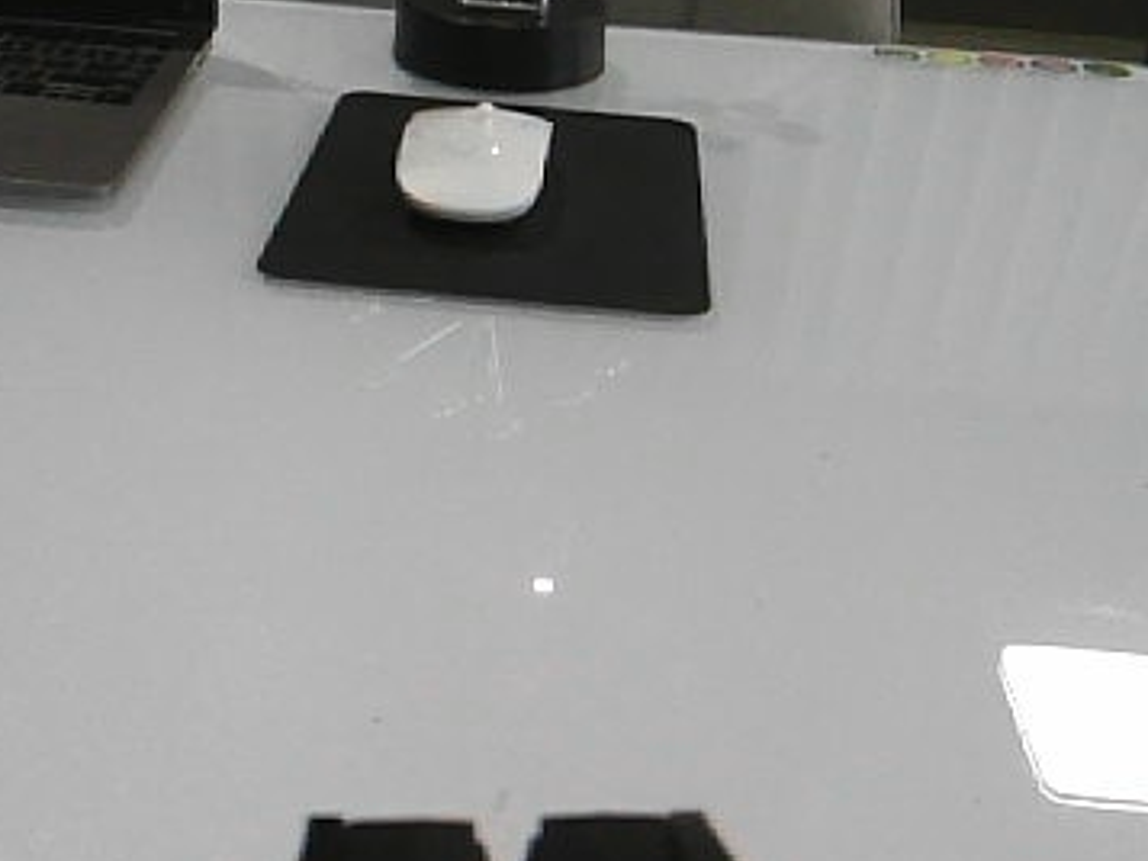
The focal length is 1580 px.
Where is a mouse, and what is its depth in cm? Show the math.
Pixel: (467, 168)
Edge pixels: (401, 149), (540, 176)
Apparent span = sqrt((540 - 401)**2 + (176 - 149)**2) = 142 px
True span ~ 5.6 cm
Depth = focal length * true span / apparent span = 1580 * 5.6 / 142 = 62.3 cm
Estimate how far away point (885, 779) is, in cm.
36.2
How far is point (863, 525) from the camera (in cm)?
45.1
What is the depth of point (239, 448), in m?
0.464
